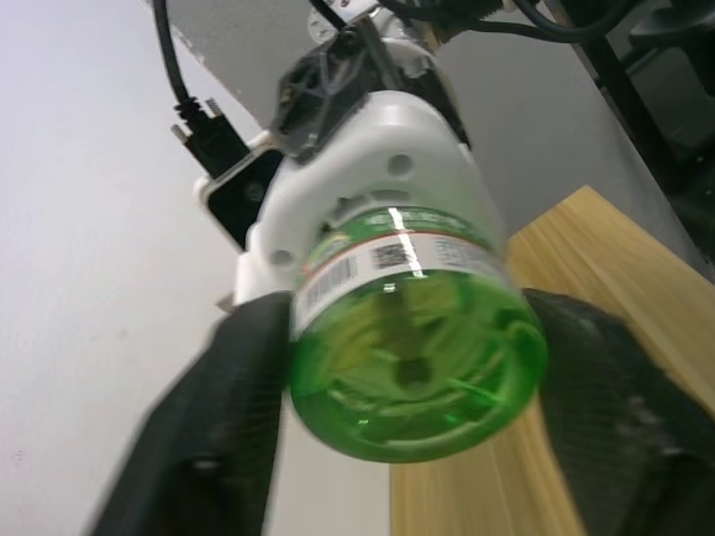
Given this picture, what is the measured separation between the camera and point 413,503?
1.391 feet

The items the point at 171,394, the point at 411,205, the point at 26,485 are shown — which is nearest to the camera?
the point at 171,394

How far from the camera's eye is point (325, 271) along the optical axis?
0.093 meters

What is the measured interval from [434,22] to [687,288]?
0.288m

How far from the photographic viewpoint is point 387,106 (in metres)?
0.112

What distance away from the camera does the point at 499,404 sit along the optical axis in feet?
0.301

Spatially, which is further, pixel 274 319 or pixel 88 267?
pixel 88 267

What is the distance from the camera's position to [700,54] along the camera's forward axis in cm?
86.8

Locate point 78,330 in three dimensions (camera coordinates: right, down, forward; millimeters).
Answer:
(-211, 47, 372)

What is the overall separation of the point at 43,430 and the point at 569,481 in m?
0.332

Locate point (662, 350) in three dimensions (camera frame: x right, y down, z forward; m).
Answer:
(0.222, 0.060, 0.351)

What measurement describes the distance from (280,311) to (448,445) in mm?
42

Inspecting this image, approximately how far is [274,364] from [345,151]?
50 millimetres

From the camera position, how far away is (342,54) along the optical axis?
140 mm

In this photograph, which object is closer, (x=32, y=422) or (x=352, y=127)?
(x=352, y=127)

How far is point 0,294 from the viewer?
34.1 cm

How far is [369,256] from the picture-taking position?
0.087 m

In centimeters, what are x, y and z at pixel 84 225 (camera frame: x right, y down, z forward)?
(-24.9, -3.9, 44.8)

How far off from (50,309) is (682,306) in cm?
47.5

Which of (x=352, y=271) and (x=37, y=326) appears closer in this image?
(x=352, y=271)

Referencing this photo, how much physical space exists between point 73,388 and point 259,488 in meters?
0.330

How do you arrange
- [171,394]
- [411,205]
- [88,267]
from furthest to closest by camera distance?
[88,267] > [411,205] > [171,394]

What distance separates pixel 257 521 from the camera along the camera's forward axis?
69 mm
